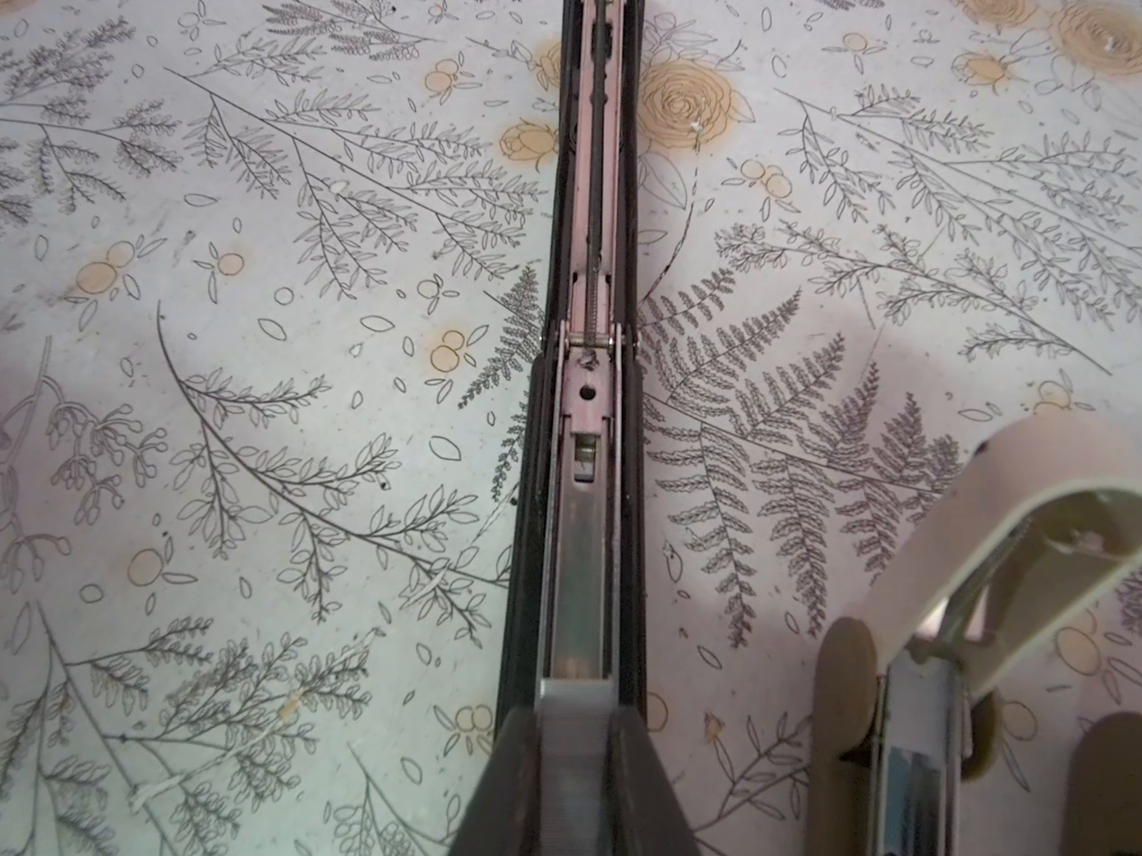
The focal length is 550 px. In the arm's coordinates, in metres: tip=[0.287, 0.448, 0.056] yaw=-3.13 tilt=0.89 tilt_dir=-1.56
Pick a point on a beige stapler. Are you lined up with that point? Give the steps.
Beige stapler: at (1056, 511)
Where the gripper would land if it went straight down: (567, 743)
Offset right in the picture ≈ 0.075 m
Offset up in the picture ≈ 0.031 m
Picture right, in the arm's axes = (cos(yaw), sin(yaw)) = (cos(-3.13), sin(-3.13)) = (-1.000, -0.012)
Picture up, in the arm's axes = (-sin(yaw), cos(yaw)) = (0.012, -1.000)
Move = offset right · picture right + offset up · picture up = 0.075 · (-1.000, -0.012) + 0.031 · (0.012, -1.000) = (-0.075, -0.032) m
Goal = tip + move = (0.287, 0.448) + (-0.075, -0.032) = (0.212, 0.416) m
Length of the move = √((-0.075)² + (-0.032)²) = 0.082 m
Lined up (within 0.02 m)? 0.082 ≥ 0.02, so no
